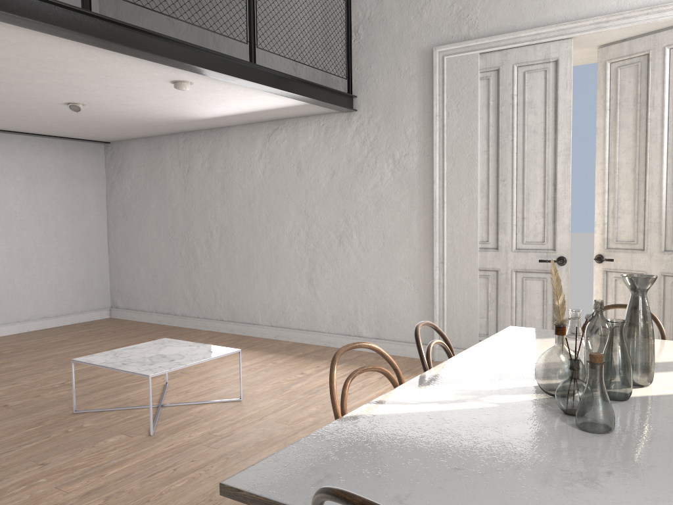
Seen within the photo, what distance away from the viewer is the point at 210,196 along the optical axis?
710 cm

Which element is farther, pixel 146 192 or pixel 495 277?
pixel 146 192

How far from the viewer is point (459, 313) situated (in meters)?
5.43

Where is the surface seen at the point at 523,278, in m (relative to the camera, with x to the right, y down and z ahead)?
(1.64, 0.18, 5.12)

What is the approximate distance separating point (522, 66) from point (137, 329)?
538 cm

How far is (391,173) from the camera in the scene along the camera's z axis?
5.73 m

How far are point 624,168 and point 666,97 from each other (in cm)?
63

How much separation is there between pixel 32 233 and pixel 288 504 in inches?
285

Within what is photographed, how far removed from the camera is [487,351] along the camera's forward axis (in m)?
2.57

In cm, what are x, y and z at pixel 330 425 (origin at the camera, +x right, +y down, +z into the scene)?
(-2, 48, 168)

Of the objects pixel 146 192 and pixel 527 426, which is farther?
pixel 146 192

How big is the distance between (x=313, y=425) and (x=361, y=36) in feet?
12.7

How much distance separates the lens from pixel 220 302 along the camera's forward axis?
713 cm

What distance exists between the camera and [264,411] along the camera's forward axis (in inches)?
164

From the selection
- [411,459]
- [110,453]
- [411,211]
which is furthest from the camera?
[411,211]

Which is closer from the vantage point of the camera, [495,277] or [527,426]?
[527,426]

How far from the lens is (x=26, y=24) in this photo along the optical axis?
3.17 m

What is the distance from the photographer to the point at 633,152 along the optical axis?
4.83m

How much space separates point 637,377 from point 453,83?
12.7 feet

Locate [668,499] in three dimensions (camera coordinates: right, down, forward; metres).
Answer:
(0.69, 0.51, 1.22)

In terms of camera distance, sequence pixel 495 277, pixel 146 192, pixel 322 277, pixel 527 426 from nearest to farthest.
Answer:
pixel 527 426 → pixel 495 277 → pixel 322 277 → pixel 146 192

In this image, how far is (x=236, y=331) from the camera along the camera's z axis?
698cm

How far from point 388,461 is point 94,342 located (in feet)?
19.5
